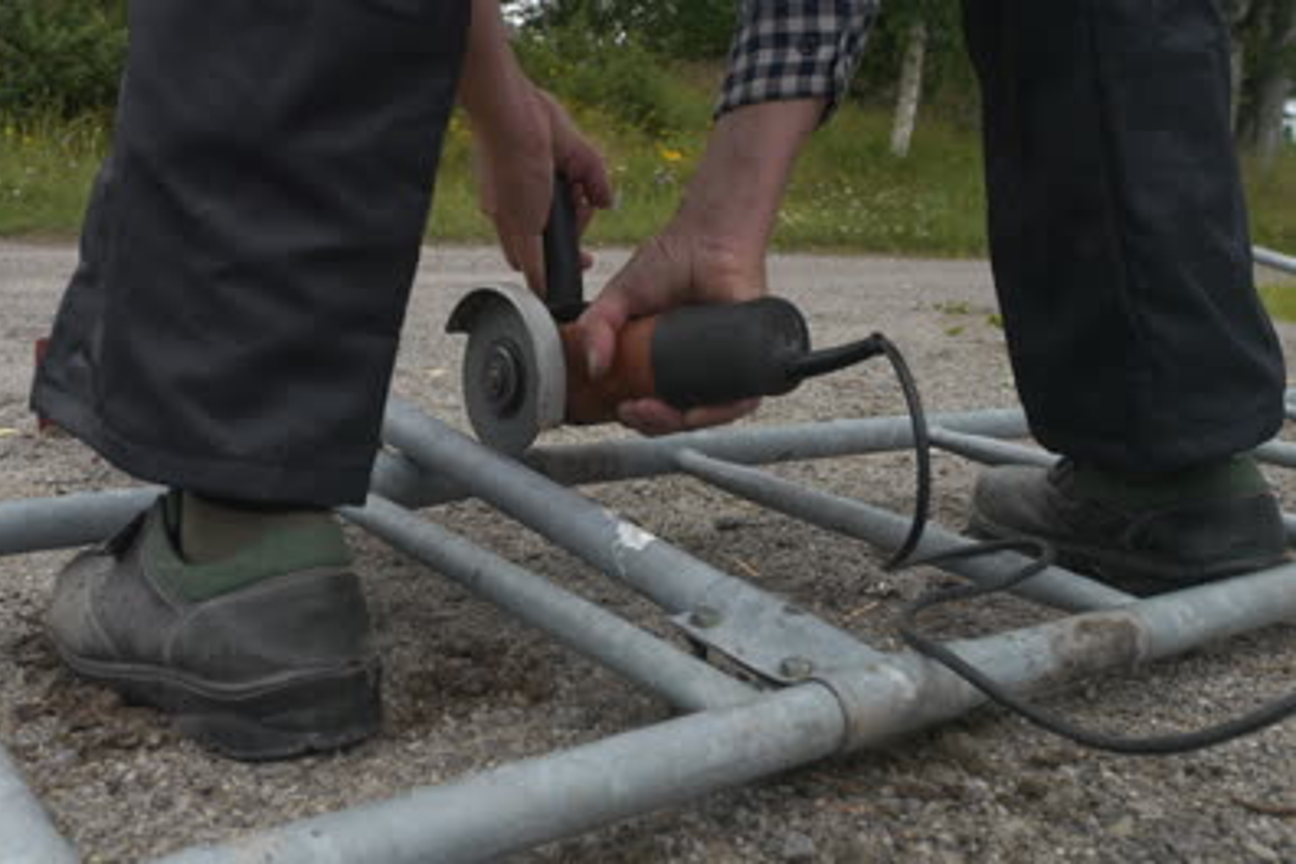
the galvanized metal pipe located at (620, 548) observed depth: 1.43 m.
the work boot located at (227, 636) z-depth: 1.31 m.
lens-to-spot at (1012, 34) distance: 1.56 m.
nearer the camera, the spot at (1235, 541) or the spot at (247, 240): The spot at (247, 240).
the grinder cutting disc camera depth: 1.60 m.
